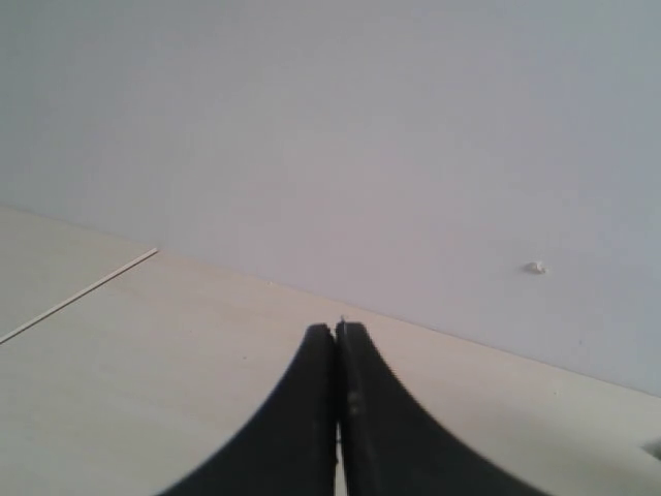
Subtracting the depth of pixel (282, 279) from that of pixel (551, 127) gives -15 cm.
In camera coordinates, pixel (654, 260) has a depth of 60 cm.
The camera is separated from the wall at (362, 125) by 61 cm.
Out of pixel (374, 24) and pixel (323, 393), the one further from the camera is pixel (374, 24).
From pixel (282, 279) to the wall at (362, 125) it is 25 cm.
